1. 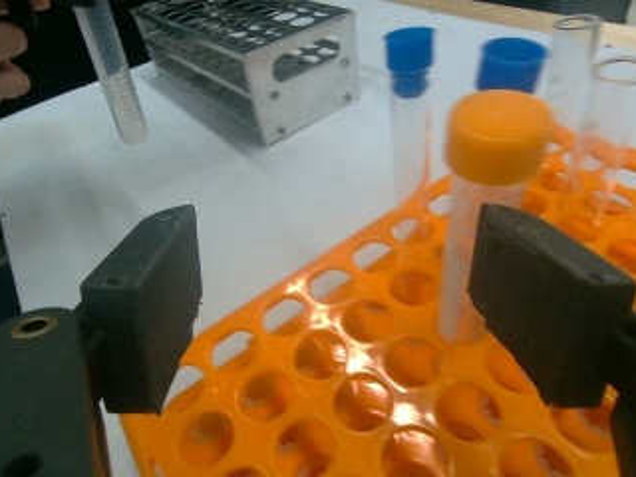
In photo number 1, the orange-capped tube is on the right.
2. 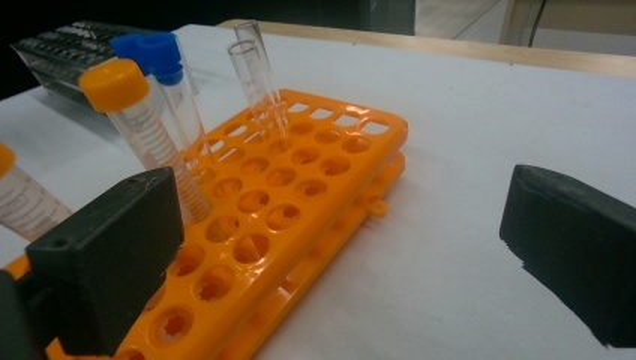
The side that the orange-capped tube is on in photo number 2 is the left.
